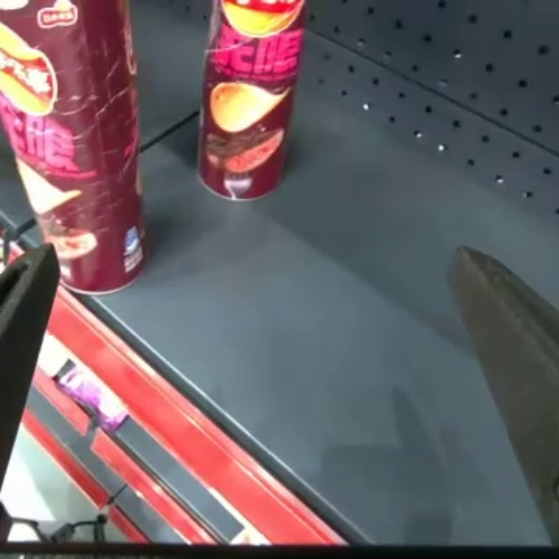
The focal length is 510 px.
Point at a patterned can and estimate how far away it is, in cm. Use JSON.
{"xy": [256, 25], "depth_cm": 26.6}
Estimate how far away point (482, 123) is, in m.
0.38
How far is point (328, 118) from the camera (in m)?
0.44
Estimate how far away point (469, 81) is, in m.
0.37
